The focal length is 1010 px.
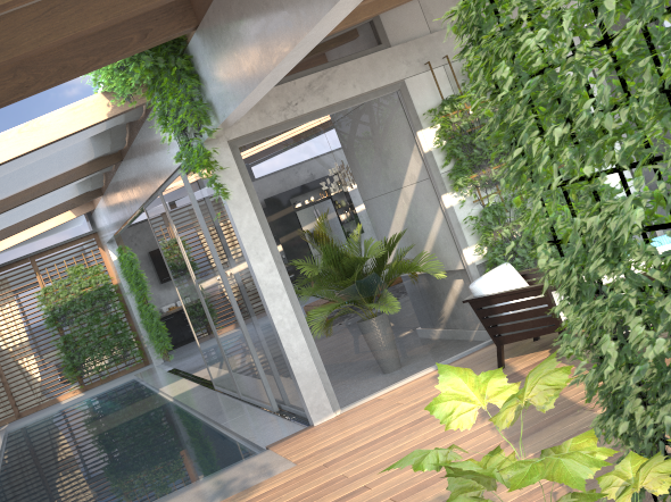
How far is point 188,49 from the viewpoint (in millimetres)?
8113

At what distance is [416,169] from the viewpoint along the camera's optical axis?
9.53m

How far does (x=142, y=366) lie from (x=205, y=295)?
10532 mm

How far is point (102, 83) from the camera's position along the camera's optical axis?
9.29 m

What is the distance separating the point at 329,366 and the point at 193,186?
2630mm

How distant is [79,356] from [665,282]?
63.2 feet

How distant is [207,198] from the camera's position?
10.1m

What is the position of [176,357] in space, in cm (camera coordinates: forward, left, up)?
(2115, 329, -221)

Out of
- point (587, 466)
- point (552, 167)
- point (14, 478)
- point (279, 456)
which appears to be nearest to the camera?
point (587, 466)

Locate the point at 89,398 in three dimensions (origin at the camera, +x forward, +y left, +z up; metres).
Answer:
(20.43, 4.92, -2.94)

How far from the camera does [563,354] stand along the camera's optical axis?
13.1ft

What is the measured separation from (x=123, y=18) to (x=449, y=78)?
411 centimetres

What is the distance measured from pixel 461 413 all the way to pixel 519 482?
211 mm

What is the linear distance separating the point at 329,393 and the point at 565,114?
5886 mm

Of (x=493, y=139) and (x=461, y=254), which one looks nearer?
(x=493, y=139)

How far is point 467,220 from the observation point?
947cm

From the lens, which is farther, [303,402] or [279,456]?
[303,402]

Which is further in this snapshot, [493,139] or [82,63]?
[82,63]

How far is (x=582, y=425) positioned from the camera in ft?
20.0

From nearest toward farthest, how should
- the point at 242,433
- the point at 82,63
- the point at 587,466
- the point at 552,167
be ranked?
1. the point at 587,466
2. the point at 552,167
3. the point at 82,63
4. the point at 242,433

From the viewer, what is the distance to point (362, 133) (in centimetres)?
940

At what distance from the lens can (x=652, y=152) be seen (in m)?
3.19

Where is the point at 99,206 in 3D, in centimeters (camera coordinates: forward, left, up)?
(1931, 449, 86)
